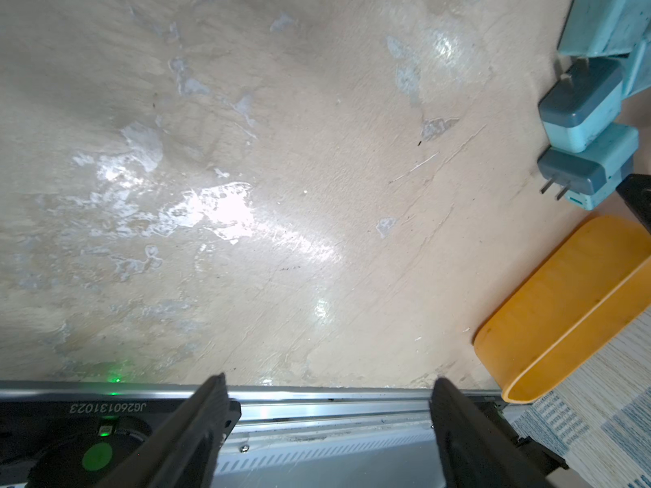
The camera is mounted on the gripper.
Seen from the camera, the black base plate @ column 17, row 412 lies at a depth of 17.3 cm.
The spot at pixel column 36, row 392 lies at roughly 17.6 cm from the camera.
Along the camera's viewing axis, the spot at pixel column 593, row 104 is 17.5 cm out.
The estimated depth of the spot at pixel column 283, row 211 from the camera is 16.8 cm.
Looking through the camera, the spot at pixel column 593, row 186 is about 19.8 cm away.
